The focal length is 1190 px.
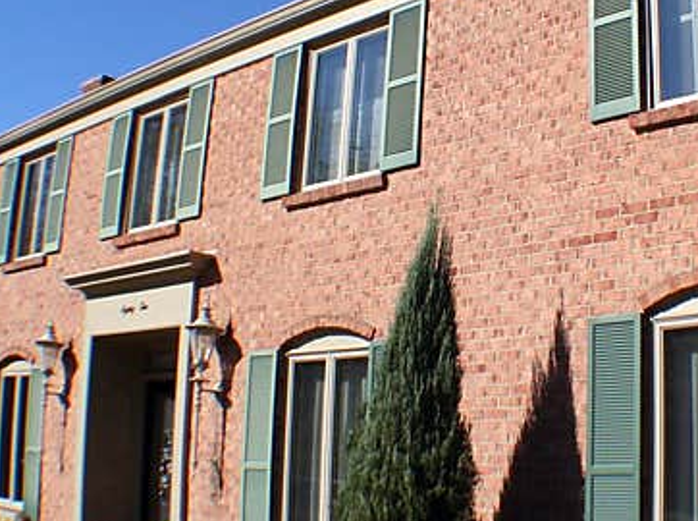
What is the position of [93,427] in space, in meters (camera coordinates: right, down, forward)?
(-3.24, 2.13, 15.92)

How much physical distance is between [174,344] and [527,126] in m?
7.09

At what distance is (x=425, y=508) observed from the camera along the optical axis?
9177 mm

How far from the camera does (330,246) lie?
39.5ft

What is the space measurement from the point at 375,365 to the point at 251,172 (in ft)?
12.5

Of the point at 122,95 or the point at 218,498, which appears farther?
the point at 122,95

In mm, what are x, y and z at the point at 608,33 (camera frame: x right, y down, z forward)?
(2117, -1857, 9489)

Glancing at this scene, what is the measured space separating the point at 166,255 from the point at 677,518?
7.49 meters

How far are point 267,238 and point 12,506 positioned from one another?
283 inches

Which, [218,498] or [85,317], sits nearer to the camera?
[218,498]

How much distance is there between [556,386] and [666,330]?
1103 mm

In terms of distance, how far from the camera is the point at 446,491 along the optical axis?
9.23m

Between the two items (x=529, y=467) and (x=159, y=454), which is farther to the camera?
(x=159, y=454)

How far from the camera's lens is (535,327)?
9.63 m

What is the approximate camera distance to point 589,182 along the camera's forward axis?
30.9 feet

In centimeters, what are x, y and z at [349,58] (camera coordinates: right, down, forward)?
(2, -214, 1263)

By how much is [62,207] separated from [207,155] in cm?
395

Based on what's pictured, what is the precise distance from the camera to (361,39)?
12599 millimetres

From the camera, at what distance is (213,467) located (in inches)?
523

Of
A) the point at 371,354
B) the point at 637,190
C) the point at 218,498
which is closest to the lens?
the point at 637,190

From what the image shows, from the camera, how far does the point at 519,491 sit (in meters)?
9.54

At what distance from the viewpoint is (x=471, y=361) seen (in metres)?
10.1

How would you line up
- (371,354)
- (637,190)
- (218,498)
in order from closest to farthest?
(637,190)
(371,354)
(218,498)
